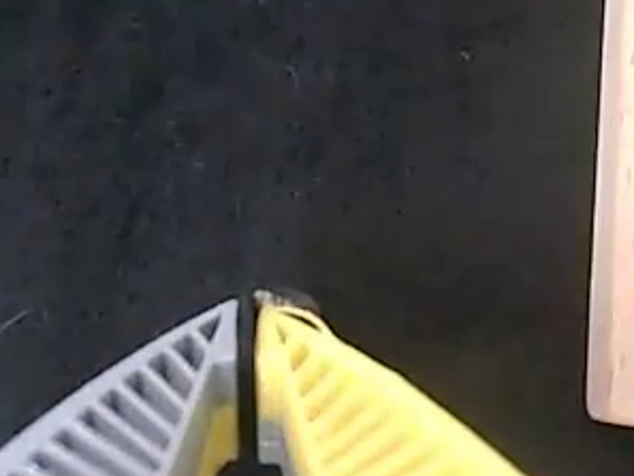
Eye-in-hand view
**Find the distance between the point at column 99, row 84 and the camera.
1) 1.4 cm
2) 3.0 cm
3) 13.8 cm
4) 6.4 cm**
3) 13.8 cm

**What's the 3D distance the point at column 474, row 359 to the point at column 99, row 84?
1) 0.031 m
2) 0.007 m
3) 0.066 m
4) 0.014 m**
3) 0.066 m

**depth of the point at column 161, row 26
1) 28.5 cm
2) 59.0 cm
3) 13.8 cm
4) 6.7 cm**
3) 13.8 cm

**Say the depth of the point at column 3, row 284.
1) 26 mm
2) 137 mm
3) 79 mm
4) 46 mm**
2) 137 mm

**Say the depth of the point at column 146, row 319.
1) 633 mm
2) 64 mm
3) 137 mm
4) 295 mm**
3) 137 mm

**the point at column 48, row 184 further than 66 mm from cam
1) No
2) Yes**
2) Yes

